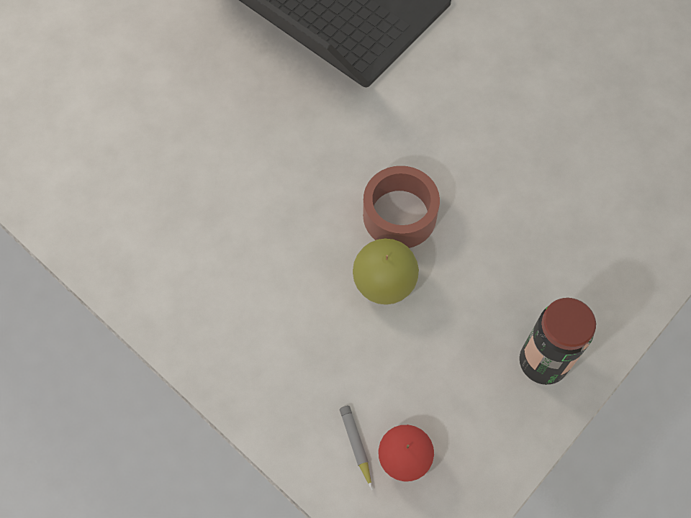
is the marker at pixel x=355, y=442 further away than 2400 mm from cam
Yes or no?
No.
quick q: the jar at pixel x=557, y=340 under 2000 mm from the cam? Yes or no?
Yes.
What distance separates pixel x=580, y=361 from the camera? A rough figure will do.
1100 mm.
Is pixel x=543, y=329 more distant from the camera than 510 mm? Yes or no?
Yes.
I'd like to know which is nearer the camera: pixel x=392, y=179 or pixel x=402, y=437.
Pixel x=402, y=437.
